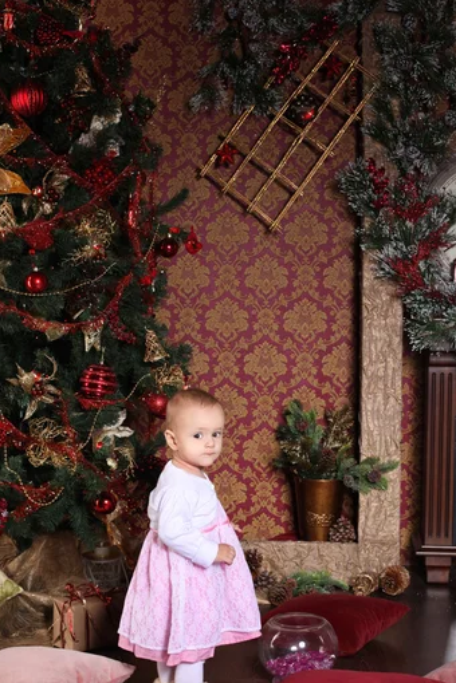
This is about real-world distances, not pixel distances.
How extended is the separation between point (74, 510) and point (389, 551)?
1.80m

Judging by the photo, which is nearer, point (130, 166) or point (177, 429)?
point (177, 429)

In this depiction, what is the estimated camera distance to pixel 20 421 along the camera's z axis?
4.41 meters

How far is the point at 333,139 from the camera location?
17.3 feet

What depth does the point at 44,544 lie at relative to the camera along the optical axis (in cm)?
435

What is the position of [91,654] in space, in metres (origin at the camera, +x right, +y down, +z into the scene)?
(-0.49, 1.13, 3.64)

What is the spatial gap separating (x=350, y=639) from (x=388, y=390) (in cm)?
156

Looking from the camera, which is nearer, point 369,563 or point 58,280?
point 58,280

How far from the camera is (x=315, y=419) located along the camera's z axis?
5357mm

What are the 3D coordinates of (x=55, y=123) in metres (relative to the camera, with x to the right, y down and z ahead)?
(-0.77, -0.97, 4.51)

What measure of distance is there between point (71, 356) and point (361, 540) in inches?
72.3

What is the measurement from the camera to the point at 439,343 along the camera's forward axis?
4.95 meters

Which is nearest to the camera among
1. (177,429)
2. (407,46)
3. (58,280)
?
(177,429)

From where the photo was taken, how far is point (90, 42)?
14.8ft

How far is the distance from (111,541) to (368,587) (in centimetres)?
131

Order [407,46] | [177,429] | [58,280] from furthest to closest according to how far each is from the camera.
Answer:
1. [407,46]
2. [58,280]
3. [177,429]

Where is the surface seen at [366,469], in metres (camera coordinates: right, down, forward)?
(0.70, 0.65, 5.11)

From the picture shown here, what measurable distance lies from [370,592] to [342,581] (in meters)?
0.17

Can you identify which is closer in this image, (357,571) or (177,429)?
(177,429)

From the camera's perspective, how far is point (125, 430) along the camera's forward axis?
431cm

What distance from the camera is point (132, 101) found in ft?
17.1

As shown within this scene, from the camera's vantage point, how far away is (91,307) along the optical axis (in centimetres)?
438

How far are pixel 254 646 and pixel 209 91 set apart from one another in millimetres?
2773
